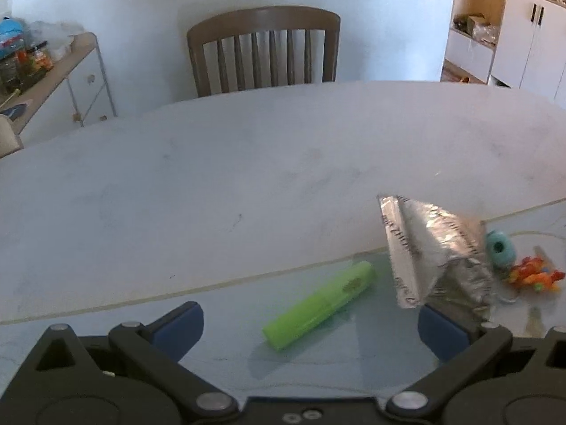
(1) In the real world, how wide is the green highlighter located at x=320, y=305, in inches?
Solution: 0.7 in
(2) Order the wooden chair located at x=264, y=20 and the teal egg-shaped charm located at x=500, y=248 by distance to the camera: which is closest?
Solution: the teal egg-shaped charm
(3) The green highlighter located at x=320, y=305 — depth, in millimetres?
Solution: 195 mm
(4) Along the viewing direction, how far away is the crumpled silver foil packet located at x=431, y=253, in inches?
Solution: 7.4 in
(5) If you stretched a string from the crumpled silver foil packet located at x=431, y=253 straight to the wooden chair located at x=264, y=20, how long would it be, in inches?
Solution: 35.7 in
